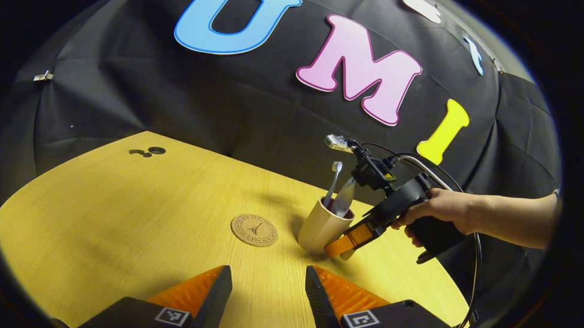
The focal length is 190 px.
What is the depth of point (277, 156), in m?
0.59
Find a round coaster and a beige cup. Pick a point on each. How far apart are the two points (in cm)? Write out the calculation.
Round coaster: pixel (253, 228), depth ≈ 32.4 cm
Beige cup: pixel (323, 228), depth ≈ 30.3 cm
Gap in the image plane ≈ 11.7 cm
Depth gap = 32.4 - 30.3 = 2.1 cm
Distance = √(gap in the image plane² + depth gap²) = √(11.7² + 2.1²) = 11.9 cm
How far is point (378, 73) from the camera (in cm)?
40.5
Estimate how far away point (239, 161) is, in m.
0.62
